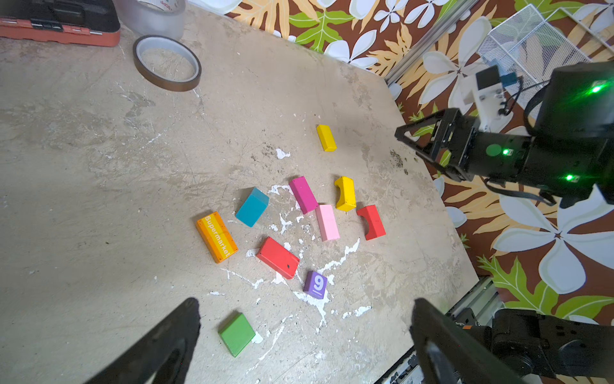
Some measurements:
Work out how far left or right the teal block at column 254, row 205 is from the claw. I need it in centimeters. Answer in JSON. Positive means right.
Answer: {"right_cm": -7.1}
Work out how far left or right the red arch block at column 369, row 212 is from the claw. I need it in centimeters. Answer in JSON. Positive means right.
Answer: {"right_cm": 13.3}
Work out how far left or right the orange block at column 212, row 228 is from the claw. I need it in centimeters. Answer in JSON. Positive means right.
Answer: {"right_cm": -11.8}
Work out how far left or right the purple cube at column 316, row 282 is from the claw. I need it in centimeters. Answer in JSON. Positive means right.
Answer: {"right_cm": 2.0}
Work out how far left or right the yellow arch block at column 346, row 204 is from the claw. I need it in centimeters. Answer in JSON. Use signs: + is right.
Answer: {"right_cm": 8.2}
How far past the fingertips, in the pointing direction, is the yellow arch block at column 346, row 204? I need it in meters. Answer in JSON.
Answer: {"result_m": 0.294}
